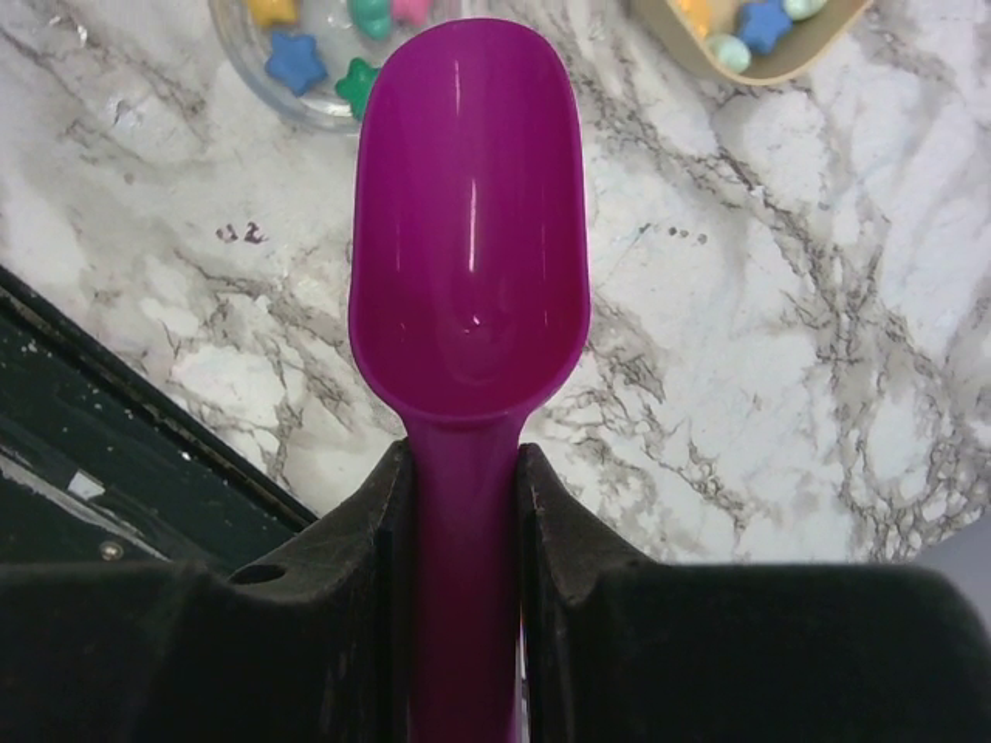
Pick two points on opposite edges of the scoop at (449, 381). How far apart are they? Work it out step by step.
Real span ≈ 4.4 cm
Edges: (367, 381), (562, 381)
Span in the image = 562 - 367 = 195 px
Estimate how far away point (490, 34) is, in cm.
17.0
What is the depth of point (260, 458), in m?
0.34
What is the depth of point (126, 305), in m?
0.29
